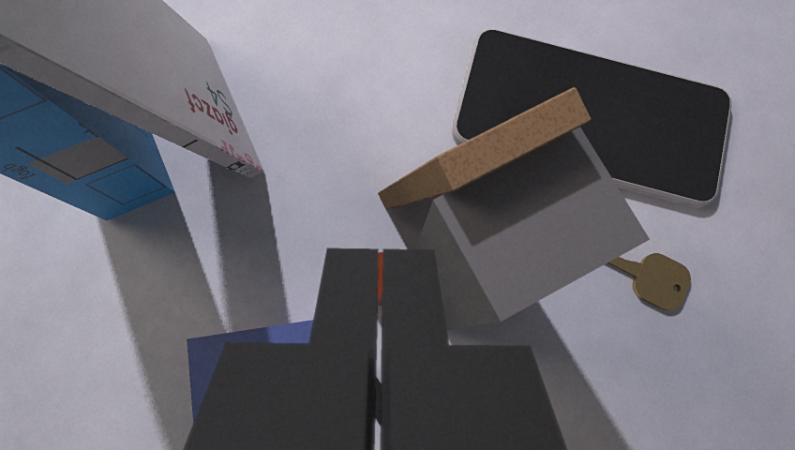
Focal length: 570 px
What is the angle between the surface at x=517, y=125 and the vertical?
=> 77°
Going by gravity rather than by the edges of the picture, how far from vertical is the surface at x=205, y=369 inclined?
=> 90°
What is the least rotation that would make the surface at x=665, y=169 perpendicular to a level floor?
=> 90°
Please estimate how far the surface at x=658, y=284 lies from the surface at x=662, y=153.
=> 0.070m
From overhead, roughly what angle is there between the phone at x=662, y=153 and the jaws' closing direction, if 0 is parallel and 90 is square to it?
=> 14°
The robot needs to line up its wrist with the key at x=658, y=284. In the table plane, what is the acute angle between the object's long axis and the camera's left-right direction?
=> 27°
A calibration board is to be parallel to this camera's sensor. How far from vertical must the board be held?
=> 78°
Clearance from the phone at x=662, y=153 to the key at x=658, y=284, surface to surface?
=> 0.030m
